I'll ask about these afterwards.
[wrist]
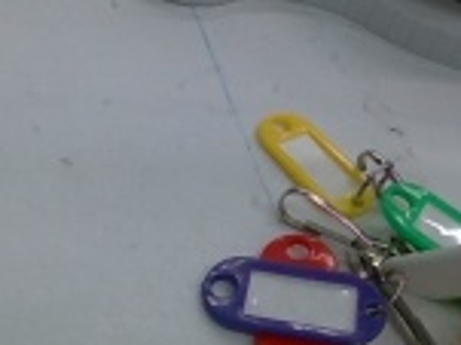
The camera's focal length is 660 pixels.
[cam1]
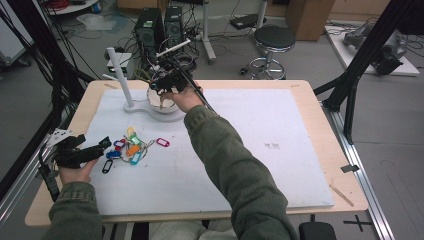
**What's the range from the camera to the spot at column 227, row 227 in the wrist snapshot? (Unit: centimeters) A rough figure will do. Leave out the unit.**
20

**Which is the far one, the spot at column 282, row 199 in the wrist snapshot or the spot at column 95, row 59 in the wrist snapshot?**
spot at column 95, row 59 in the wrist snapshot

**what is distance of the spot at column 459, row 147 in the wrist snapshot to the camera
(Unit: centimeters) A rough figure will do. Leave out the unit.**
25

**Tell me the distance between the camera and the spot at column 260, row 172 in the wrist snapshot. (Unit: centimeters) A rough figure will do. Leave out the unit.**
22

